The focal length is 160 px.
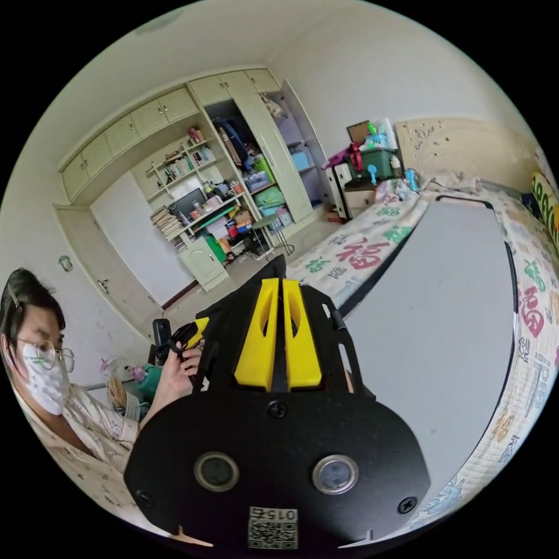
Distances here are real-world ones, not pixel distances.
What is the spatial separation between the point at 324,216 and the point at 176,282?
13.353ft

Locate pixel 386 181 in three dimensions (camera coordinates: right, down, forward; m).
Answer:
(1.472, -1.406, 1.681)

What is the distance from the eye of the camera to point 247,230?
10.885 feet

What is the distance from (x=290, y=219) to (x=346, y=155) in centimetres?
187.8

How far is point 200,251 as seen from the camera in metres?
3.085

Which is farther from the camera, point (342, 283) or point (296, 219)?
point (296, 219)

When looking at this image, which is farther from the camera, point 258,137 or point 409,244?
point 258,137

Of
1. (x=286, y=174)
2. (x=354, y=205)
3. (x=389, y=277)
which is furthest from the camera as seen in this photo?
(x=286, y=174)

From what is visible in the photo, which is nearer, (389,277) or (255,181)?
(389,277)

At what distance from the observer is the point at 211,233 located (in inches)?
130.67

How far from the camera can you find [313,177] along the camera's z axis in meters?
3.656

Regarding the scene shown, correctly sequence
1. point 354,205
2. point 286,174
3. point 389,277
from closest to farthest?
point 389,277 < point 354,205 < point 286,174

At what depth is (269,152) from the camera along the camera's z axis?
2.764m

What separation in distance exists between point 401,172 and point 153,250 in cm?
514.3

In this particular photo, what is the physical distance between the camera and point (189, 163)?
269.1 centimetres

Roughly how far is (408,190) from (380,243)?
1.303 metres

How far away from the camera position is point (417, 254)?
2.254ft

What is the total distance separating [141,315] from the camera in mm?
2845

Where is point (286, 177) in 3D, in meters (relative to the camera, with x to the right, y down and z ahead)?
(0.157, -2.334, 3.125)

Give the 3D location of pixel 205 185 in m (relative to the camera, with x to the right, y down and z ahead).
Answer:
(-1.614, -2.183, 2.993)

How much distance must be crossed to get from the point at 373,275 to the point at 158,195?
4.252 meters

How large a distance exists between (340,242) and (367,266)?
0.403 metres

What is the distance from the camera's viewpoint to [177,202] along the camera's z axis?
282.4cm
